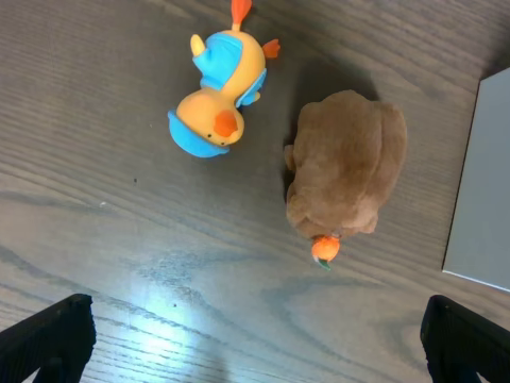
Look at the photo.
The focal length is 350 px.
> Compute the lateral displacement of the brown toy from the center of the fingertips. Measure in cm.
right: 6.1
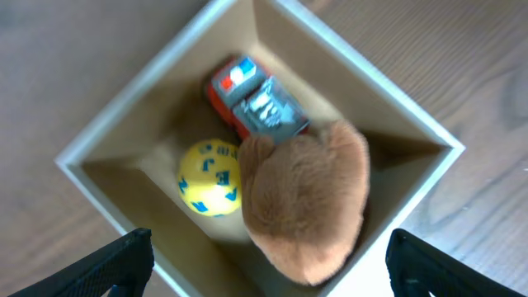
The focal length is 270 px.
> Compute the lateral displacement of the brown plush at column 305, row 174 from the center of the fingertips. Measure in cm.
right: 2.3
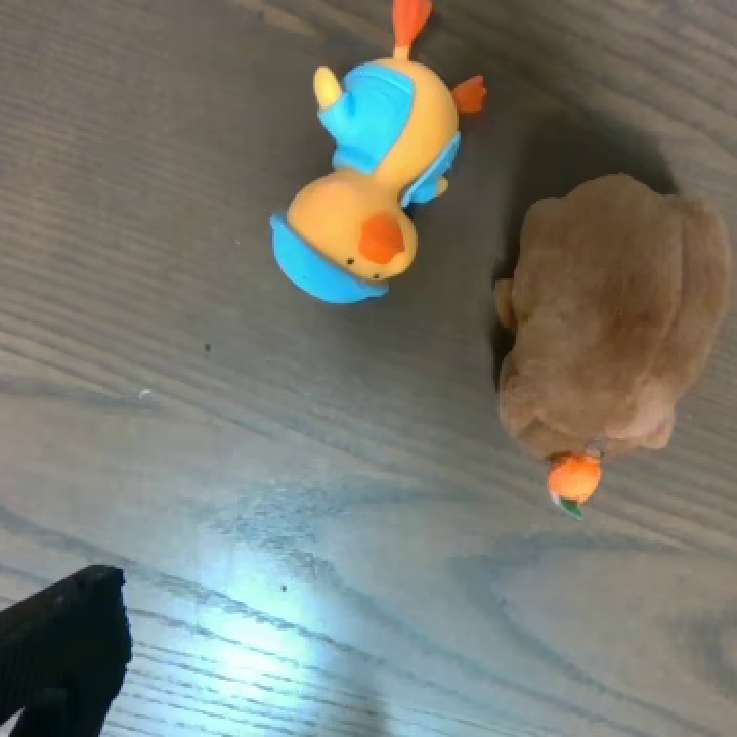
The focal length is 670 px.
> Compute the lateral displacement of the brown toy from the center of the fingertips. Measure in cm.
right: 6.1
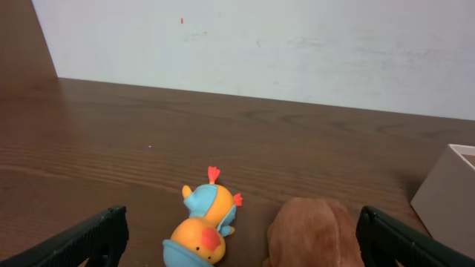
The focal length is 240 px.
> Compute the lateral displacement of the brown plush from the center of the fingertips. Measure in cm.
right: 5.9
